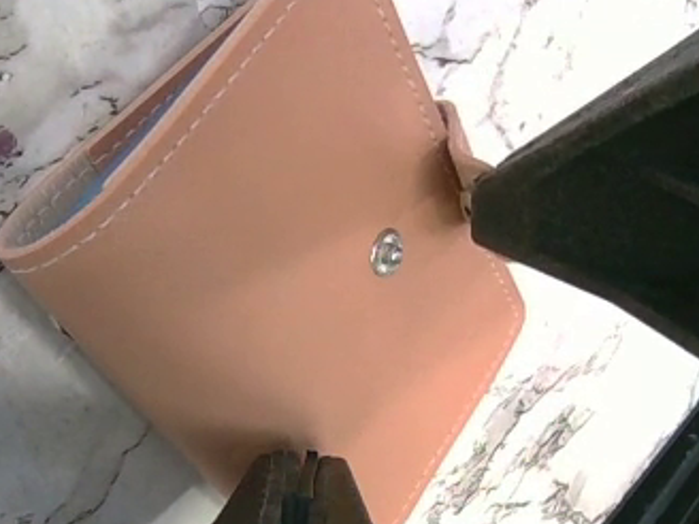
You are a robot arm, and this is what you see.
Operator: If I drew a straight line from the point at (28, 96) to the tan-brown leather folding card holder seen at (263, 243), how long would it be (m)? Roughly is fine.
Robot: Just about 0.04 m.
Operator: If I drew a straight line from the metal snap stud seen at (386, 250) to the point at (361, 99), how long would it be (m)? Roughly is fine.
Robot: Just about 0.03 m.
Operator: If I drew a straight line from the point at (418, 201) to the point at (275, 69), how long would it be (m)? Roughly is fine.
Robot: Just about 0.04 m.
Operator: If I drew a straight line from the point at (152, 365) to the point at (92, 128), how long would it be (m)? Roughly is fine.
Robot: Just about 0.04 m.
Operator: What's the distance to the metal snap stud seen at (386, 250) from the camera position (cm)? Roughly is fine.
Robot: Looks like 16 cm.
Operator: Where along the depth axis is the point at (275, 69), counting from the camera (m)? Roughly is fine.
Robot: Around 0.13 m.
